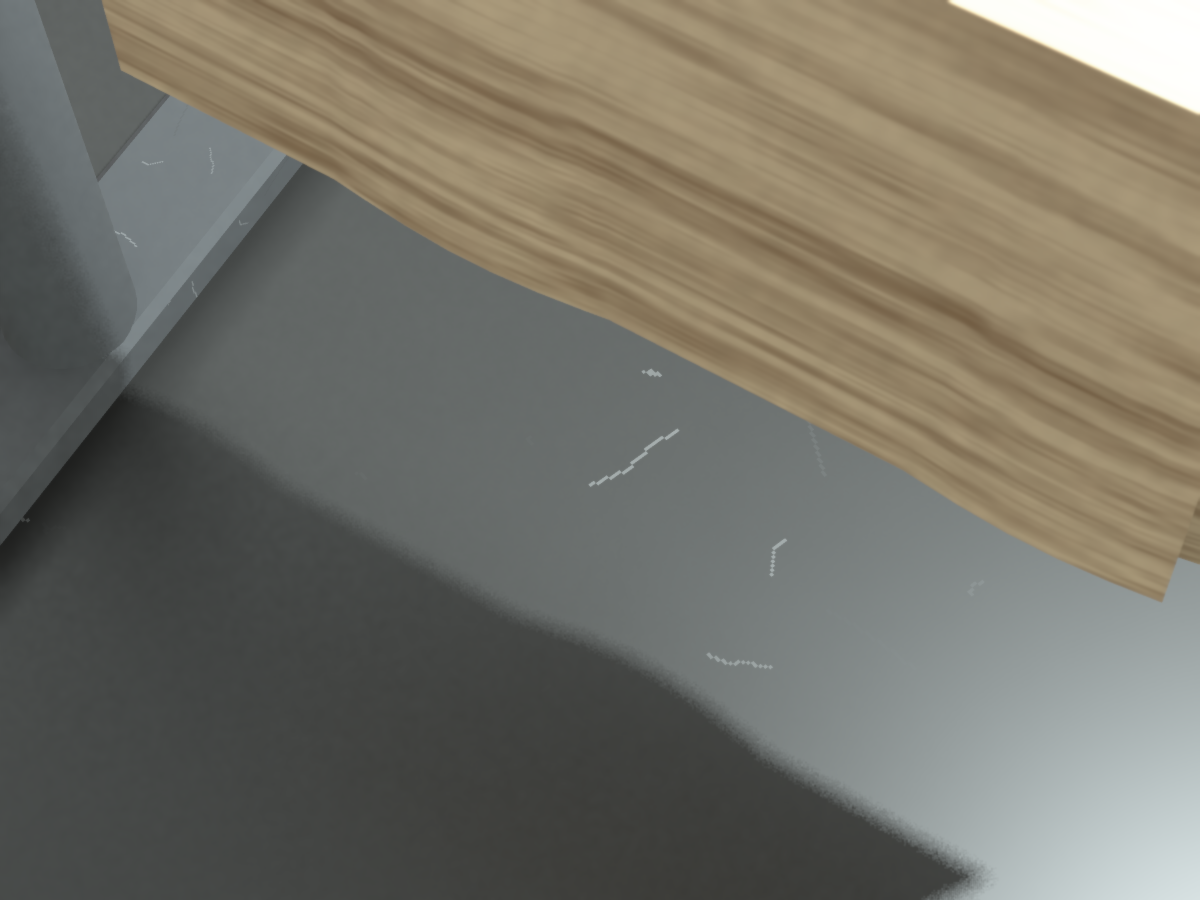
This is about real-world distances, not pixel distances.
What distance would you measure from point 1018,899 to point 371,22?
219 mm

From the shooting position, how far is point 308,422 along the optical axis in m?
0.53

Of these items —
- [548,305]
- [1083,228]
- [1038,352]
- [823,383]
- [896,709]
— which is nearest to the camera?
[1083,228]

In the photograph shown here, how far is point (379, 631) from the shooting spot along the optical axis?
509mm

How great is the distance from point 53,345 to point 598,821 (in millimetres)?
138

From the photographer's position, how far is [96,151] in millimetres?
564

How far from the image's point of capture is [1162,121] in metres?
0.27

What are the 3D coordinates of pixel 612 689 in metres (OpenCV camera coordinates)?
(0.002, 0.044, 0.501)

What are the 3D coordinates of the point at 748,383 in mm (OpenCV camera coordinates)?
(19, -9, 356)

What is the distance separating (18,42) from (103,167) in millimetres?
116

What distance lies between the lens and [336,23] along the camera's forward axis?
343 millimetres

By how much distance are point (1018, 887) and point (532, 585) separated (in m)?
0.11

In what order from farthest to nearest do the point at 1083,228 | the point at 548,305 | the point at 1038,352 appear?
the point at 548,305, the point at 1038,352, the point at 1083,228

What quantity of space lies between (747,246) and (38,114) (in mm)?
177

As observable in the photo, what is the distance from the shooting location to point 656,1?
30.1 cm

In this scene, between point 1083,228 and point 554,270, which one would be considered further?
point 554,270

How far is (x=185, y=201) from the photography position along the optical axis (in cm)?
54.3

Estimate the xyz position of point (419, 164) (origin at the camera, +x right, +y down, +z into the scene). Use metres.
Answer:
(-0.024, -0.037, 0.357)

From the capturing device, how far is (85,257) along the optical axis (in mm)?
499

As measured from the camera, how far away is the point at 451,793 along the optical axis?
49.3cm

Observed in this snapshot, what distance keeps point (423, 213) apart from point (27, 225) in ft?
0.46

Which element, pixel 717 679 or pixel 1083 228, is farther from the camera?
pixel 717 679

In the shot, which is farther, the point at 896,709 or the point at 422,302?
the point at 422,302
